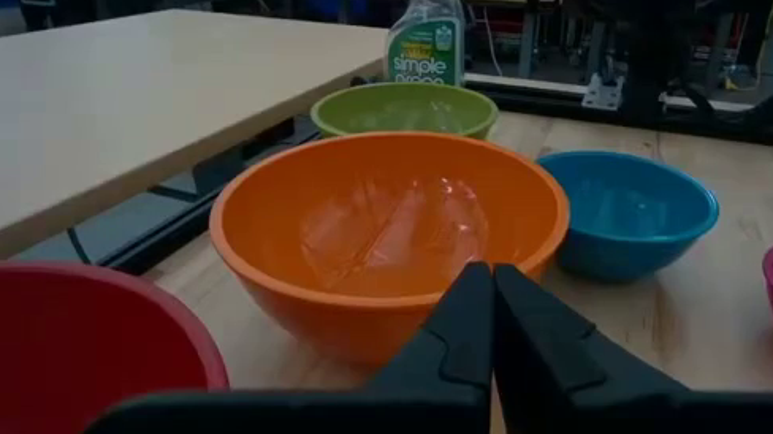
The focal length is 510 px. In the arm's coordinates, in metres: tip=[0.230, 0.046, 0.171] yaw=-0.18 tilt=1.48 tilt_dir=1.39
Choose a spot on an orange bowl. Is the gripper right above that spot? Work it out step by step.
Orange bowl: at (388, 220)
Spot straight below the gripper: below the picture
Gap right in the picture ≈ -0.062 m
Gap up in the picture ≈ 0.289 m
Picture right, in the arm's axes = (cos(yaw), sin(yaw)) = (cos(-0.18), sin(-0.18)) = (0.984, -0.179)
Picture up, in the arm's axes = (-sin(yaw), cos(yaw)) = (0.179, 0.984)
Move = gap right · picture right + gap up · picture up = -0.062 · (0.984, -0.179) + 0.289 · (0.179, 0.984) = (-0.009, 0.295) m
New position = tip + move = (0.230, 0.046) + (-0.009, 0.295) = (0.221, 0.341) m
Distance to move = √((-0.009)² + 0.295²) = 0.295 m
Lined up (within 0.02 m)? 0.295 ≥ 0.02, so no
